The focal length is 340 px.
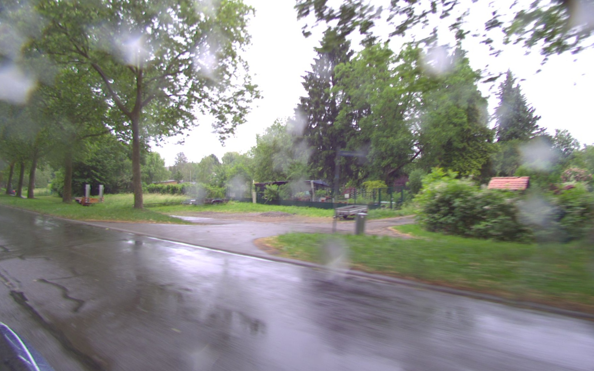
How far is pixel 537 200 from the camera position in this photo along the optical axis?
13.4m

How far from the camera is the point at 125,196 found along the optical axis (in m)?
47.7

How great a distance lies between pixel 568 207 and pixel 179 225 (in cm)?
1462

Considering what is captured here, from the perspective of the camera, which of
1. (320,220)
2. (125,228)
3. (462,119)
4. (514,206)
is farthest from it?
(462,119)

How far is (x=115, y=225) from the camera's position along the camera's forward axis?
43.0 ft

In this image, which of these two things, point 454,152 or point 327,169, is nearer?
point 454,152

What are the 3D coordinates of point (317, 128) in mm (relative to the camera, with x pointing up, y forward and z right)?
(7151, 44043, 2591)

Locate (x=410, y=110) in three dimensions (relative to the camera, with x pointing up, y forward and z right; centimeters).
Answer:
(812, 3781, 1262)

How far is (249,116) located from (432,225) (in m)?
13.1

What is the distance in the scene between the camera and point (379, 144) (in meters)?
37.9

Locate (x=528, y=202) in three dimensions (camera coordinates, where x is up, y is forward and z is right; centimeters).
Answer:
(-66, 1354, 916)

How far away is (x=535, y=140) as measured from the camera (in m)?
46.2

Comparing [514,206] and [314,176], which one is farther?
[314,176]

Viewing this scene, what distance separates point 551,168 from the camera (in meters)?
26.1

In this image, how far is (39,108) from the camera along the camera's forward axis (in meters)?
27.0

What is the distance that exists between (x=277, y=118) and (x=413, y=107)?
44952 mm

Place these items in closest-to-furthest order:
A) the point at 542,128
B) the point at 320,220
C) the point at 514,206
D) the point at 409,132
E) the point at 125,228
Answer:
the point at 125,228 → the point at 514,206 → the point at 320,220 → the point at 409,132 → the point at 542,128

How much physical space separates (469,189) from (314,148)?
2953 centimetres

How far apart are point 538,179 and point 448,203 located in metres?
16.1

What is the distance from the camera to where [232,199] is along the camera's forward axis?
37.0 meters

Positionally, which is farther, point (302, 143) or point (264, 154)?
point (264, 154)

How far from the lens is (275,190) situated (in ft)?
114

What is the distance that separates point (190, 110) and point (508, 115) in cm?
5008
